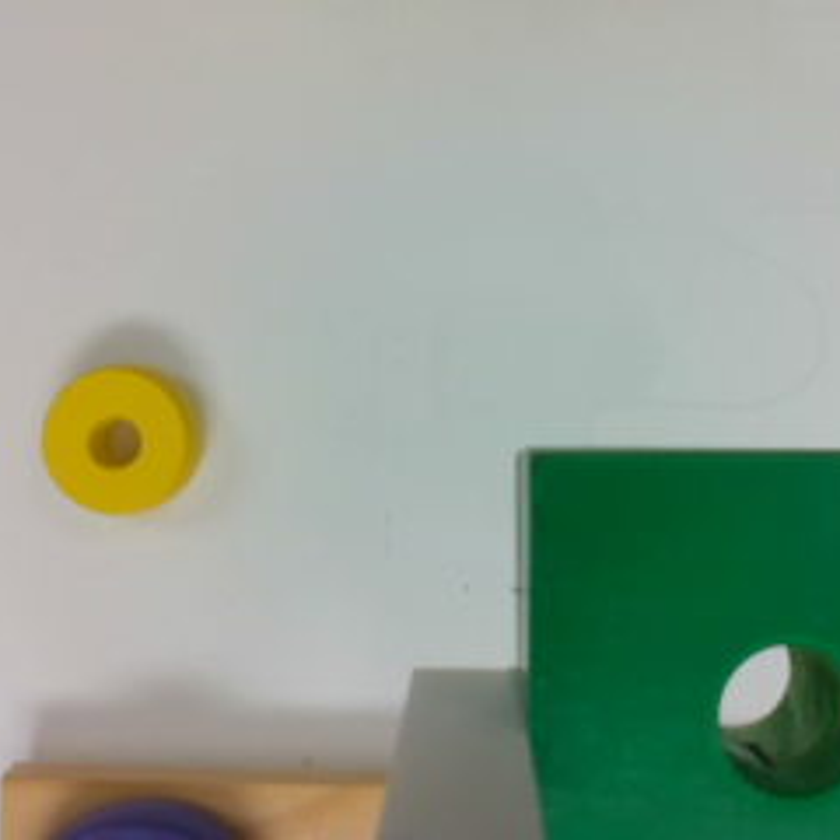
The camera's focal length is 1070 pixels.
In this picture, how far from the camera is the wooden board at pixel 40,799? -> Approximately 33.0 cm
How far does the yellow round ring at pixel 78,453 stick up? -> Approximately 1.7 cm
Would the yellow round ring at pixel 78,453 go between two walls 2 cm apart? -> No
